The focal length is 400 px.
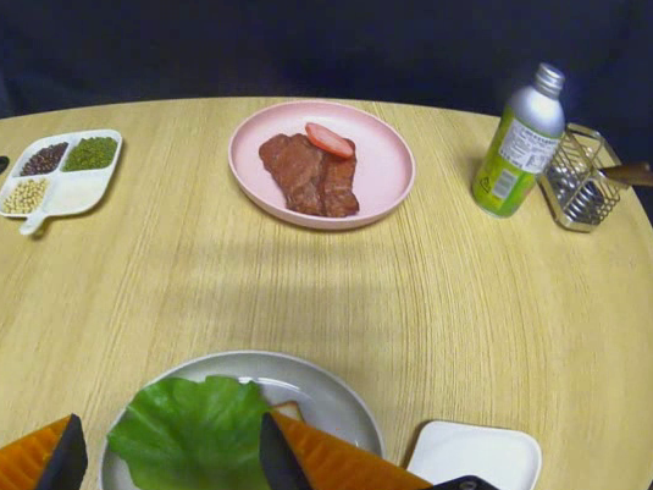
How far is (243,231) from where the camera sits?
0.391 m

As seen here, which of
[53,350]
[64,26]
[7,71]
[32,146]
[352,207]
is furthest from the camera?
[7,71]

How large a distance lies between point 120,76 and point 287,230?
0.523 meters

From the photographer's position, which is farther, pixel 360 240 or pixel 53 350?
pixel 360 240

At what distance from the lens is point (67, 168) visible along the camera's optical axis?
417 millimetres

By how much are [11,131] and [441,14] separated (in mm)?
726

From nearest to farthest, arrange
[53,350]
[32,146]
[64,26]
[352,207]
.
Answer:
[53,350] → [352,207] → [32,146] → [64,26]

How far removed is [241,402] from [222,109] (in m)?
0.453

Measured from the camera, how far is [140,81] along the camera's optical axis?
0.623 m

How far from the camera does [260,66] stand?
1.904ft

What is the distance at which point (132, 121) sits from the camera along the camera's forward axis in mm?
511

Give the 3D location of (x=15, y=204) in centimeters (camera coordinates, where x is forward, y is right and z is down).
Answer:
(37.3, -36.6, -6.3)

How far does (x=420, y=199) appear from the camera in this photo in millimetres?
441

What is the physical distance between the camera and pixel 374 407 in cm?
29.7

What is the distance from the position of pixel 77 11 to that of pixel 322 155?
518 millimetres

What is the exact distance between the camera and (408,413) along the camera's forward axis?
296 millimetres

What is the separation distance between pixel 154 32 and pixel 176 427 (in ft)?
2.089

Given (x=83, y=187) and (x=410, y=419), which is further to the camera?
(x=83, y=187)

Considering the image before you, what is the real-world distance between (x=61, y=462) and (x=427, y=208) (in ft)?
1.365

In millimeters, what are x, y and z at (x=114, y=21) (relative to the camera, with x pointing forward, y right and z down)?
(498, -302, -437)

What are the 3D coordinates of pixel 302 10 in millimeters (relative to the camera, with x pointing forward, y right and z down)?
(487, 2, -379)

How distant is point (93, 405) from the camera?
0.265 metres

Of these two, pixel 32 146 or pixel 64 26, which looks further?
pixel 64 26
